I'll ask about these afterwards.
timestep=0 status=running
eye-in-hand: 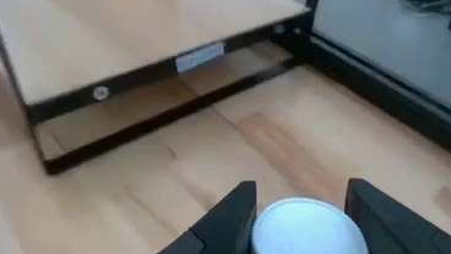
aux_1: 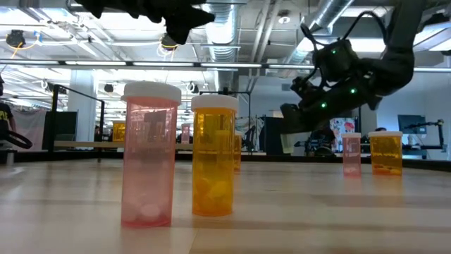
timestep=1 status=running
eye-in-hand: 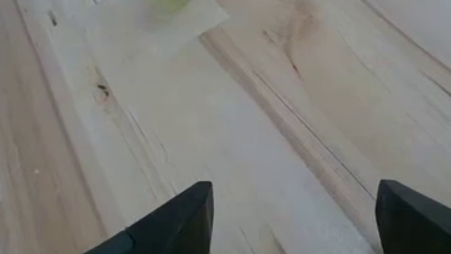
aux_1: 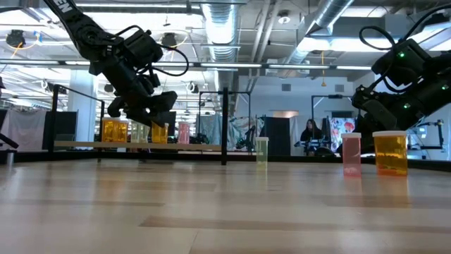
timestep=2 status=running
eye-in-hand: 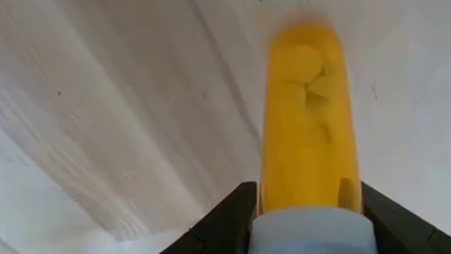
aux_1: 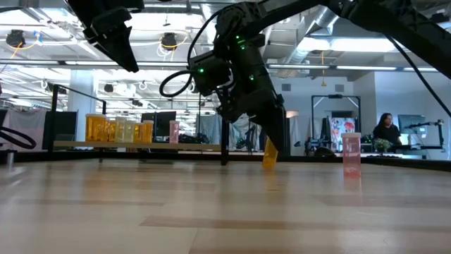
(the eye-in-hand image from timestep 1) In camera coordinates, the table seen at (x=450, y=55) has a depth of 15.7 centimeters.
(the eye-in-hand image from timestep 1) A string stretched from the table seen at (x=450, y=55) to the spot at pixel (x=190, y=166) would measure 11.7 centimeters.
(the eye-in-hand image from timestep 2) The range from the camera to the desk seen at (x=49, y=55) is 11.5 centimeters.
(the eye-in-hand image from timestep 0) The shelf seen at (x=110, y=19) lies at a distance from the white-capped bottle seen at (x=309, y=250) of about 21.4 centimeters.
